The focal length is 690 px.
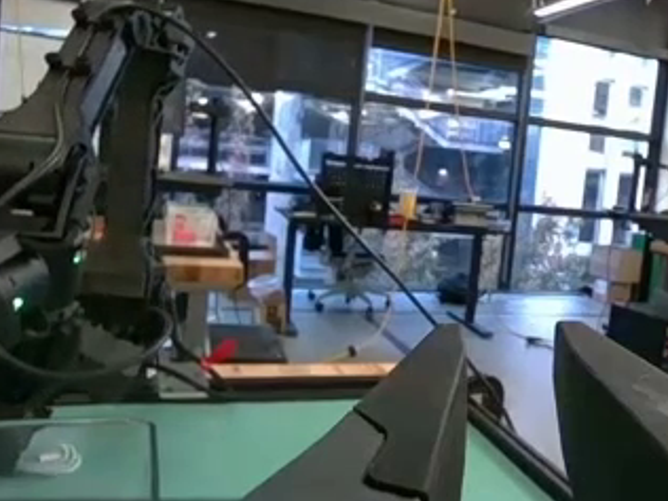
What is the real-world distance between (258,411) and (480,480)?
0.258 metres

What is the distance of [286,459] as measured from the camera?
0.639m

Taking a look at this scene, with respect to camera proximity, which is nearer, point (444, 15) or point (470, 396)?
point (470, 396)

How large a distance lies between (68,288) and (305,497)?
0.518 metres

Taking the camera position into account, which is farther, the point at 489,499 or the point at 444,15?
the point at 444,15

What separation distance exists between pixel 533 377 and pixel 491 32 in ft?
8.931

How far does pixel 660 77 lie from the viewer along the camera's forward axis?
523.8 centimetres

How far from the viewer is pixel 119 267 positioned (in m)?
0.704

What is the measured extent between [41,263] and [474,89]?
4.826m

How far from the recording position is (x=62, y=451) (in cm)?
47.0

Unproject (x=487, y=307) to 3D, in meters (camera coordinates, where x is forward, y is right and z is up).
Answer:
(5.014, 1.143, -0.424)

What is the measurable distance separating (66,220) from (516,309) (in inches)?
189.16

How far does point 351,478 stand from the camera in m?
0.061

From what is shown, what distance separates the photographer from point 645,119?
527.4 cm

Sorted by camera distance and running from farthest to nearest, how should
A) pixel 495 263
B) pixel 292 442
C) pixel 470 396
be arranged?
pixel 495 263 > pixel 470 396 > pixel 292 442

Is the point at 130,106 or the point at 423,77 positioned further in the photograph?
the point at 423,77

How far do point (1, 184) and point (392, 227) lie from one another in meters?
3.917

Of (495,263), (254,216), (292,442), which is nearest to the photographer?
(292,442)

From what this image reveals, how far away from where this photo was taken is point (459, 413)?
0.083 meters

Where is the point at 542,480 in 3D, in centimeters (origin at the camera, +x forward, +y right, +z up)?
(60.0, 18.8, -20.9)

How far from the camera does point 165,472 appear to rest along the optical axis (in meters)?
0.606

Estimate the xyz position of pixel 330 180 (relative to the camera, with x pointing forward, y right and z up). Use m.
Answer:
(4.325, -0.003, 0.433)

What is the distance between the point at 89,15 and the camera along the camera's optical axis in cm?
62.0
